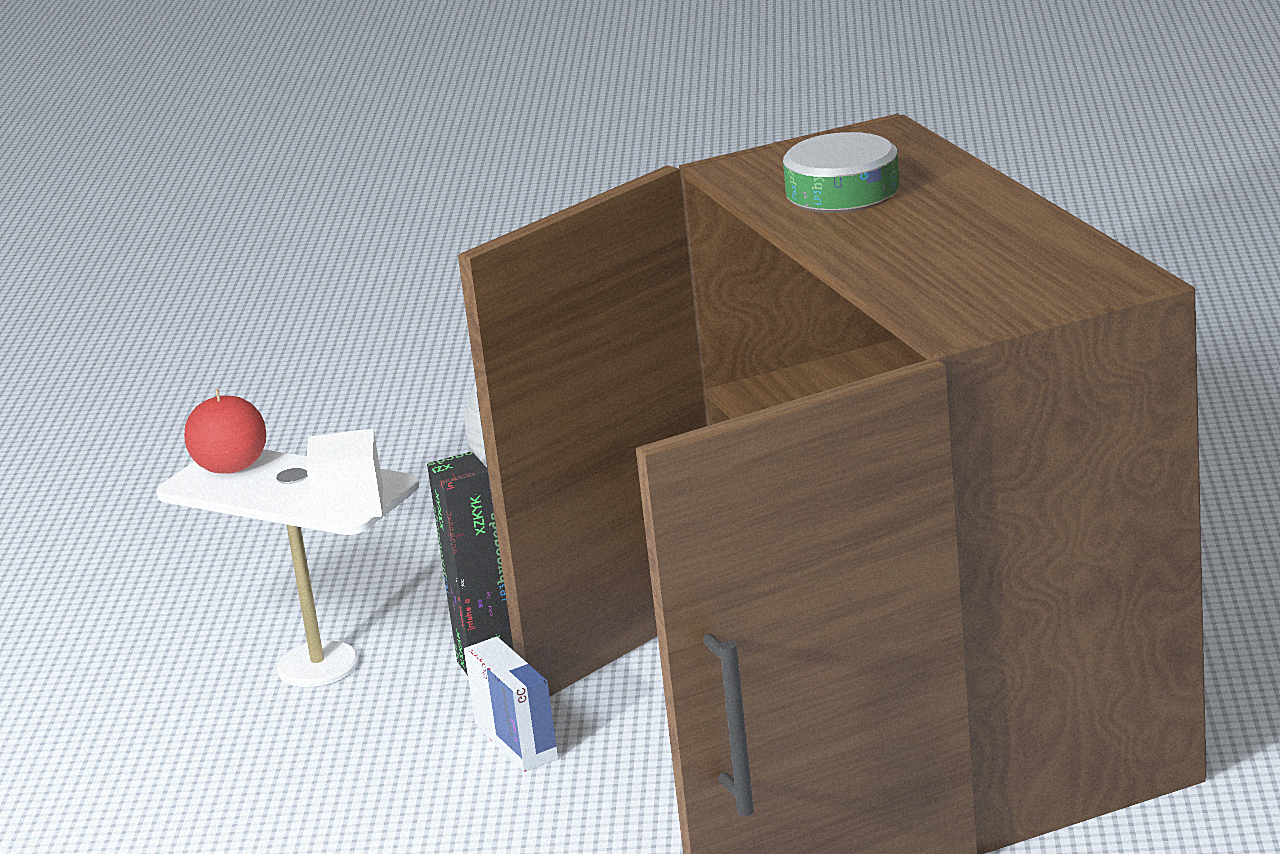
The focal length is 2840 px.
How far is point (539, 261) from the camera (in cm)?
213.8
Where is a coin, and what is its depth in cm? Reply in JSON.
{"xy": [291, 476], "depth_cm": 228.3}
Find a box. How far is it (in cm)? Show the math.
Pixel: (511, 703)
Edge pixels: (501, 640), (521, 768)
Size in the image = sqrt((521 - 501)**2 + (768 - 640)**2) = 130 px
True size ~ 10.2 cm
Distance from the camera = focal length * true size / size in the image = 2840 * 10.2 / 130 = 222.8 cm
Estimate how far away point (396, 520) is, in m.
2.581
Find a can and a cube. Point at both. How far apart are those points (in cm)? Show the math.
Can: at (841, 172), depth ~ 207.6 cm
Cube: at (344, 476), depth ~ 218.9 cm
Gap in the image plane ~ 43.7 cm
Depth gap = 218.9 - 207.6 = 11.3 cm
Straight-line distance = sqrt(gap in the image plane**2 + depth gap**2) = sqrt(43.7**2 + 11.3**2) = 45.1 cm
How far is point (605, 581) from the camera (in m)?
2.274
